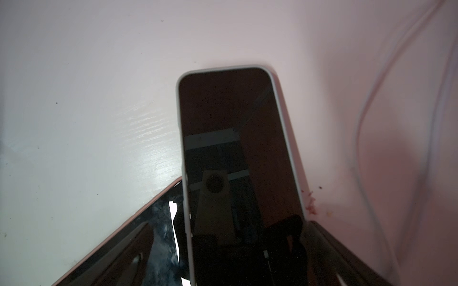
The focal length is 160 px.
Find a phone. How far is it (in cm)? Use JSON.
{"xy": [242, 205], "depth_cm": 11.4}
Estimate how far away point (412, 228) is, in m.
0.103
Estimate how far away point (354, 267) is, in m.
0.064
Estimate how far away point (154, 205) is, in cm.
12.1
